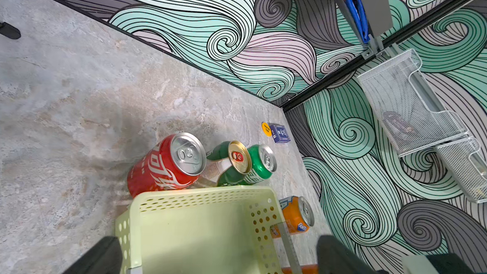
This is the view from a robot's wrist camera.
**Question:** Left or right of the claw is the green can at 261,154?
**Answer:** right

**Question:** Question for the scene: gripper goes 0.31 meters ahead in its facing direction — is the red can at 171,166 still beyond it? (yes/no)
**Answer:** No.

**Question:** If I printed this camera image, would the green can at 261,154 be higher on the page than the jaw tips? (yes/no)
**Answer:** Yes.

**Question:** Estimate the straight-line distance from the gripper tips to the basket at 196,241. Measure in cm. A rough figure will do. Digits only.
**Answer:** 27

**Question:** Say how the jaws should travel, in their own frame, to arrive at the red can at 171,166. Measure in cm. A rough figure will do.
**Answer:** left 5, then down 5, then forward 13

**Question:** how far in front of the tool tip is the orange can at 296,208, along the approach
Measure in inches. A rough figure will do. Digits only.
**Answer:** 9

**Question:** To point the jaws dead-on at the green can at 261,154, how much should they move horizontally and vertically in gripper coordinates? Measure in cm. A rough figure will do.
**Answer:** right 8, then down 12

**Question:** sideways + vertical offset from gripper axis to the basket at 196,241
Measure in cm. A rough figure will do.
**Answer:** left 4, then down 22

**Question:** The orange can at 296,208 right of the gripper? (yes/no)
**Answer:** Yes.

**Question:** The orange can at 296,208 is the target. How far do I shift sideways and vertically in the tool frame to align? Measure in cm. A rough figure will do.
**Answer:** right 15, then down 21

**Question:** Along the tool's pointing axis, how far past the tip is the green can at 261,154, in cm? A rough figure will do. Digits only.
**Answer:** 26

